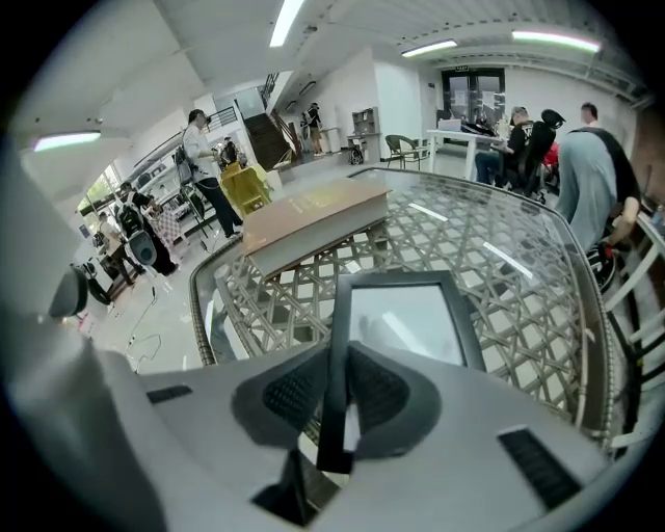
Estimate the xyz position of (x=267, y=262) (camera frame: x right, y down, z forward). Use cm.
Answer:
(-8.6, -0.1, 18.3)

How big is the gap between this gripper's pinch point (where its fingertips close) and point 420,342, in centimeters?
7.6

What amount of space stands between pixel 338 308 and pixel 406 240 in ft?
0.499

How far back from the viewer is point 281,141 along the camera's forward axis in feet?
13.323

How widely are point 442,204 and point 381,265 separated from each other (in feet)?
0.713

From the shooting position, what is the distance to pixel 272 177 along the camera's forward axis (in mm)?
3019

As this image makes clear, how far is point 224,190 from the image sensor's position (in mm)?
1742

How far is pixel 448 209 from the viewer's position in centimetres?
25.7

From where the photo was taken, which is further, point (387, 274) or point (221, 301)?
point (221, 301)

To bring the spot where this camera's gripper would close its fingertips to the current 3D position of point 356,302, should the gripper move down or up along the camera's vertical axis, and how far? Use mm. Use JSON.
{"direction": "up", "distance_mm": 20}

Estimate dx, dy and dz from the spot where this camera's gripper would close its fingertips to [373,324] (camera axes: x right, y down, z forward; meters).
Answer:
(0.035, -0.004, 0.011)

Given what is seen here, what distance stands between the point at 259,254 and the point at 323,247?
0.084 m

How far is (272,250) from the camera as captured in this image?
0.177 metres

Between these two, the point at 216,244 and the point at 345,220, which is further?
the point at 216,244

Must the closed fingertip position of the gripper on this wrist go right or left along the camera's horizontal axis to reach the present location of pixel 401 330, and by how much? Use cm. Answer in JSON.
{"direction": "right", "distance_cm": 5.9}

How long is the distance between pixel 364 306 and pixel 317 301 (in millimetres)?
64

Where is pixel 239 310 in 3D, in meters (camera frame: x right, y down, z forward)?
(-0.125, 0.059, 0.175)

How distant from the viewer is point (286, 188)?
3.079 m

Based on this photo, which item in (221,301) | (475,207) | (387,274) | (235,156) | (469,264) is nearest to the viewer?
(387,274)

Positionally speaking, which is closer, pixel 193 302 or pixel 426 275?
pixel 426 275

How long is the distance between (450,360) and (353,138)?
4366 millimetres

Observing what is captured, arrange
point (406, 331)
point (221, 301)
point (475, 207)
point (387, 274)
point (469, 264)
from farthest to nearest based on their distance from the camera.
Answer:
point (475, 207) → point (221, 301) → point (469, 264) → point (387, 274) → point (406, 331)

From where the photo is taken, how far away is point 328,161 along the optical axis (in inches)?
145.48

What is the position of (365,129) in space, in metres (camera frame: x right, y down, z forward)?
(0.684, -3.339, 3.145)

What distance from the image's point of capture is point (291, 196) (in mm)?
264

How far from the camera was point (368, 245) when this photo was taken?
221 mm

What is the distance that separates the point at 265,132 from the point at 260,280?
5784mm
